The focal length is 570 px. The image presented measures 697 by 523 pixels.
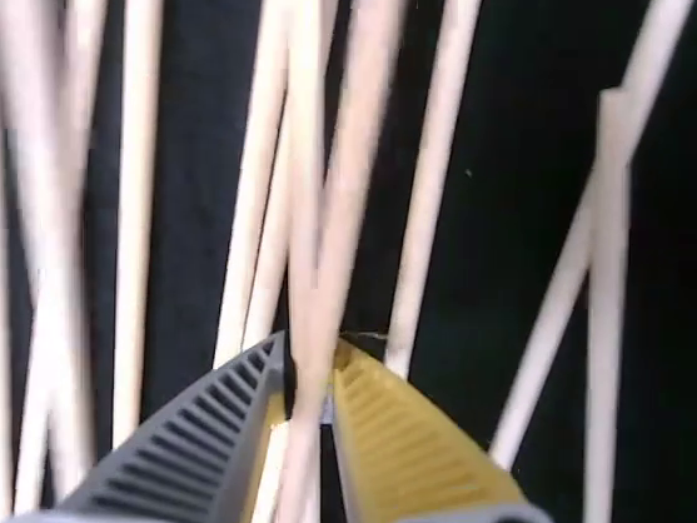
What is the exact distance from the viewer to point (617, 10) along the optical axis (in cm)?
9.7

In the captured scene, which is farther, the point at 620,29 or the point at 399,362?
the point at 399,362

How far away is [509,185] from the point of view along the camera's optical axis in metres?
0.111

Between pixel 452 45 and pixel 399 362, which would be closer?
pixel 452 45

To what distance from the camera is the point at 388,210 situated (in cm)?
11.4

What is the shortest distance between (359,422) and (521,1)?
3.01 inches

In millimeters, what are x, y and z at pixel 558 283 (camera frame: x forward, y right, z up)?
(121, 44, -5)

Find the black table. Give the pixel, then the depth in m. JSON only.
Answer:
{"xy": [688, 344], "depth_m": 0.129}

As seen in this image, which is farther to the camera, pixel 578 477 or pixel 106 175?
pixel 578 477

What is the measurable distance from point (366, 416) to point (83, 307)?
67 millimetres

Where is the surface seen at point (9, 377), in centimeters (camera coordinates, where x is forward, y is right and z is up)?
(13.0, -7.9, -2.7)

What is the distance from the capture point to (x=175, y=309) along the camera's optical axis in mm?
125

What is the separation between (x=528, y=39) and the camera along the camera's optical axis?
100 millimetres

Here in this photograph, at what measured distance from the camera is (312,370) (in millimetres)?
119

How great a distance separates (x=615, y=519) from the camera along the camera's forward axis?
0.154m

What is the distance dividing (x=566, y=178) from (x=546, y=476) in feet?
0.258

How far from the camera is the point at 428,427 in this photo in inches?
3.90

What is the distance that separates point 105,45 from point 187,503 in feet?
0.258
